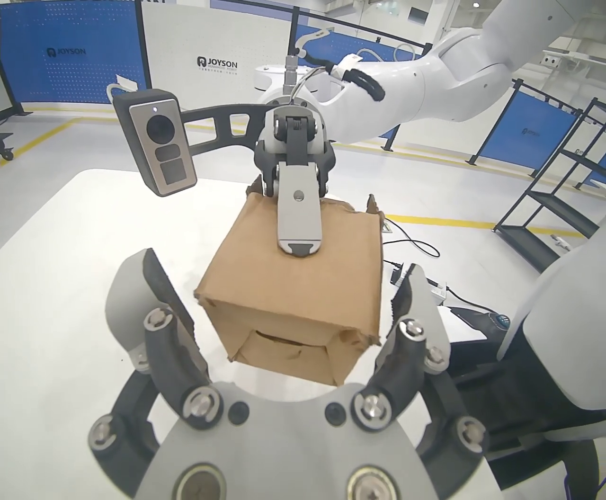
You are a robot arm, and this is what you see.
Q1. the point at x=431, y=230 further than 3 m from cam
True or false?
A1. false

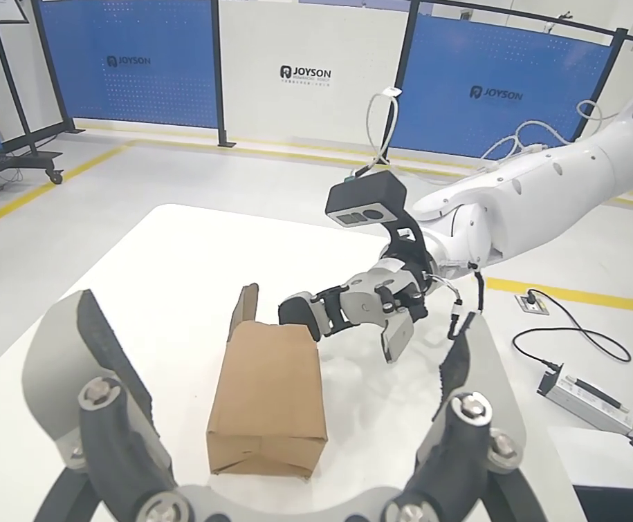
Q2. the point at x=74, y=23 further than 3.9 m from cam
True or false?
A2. false

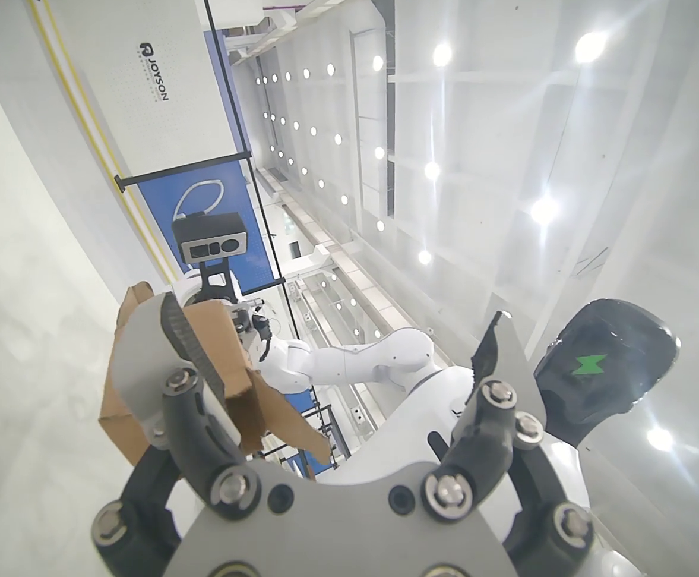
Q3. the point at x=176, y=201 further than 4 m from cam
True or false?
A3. false

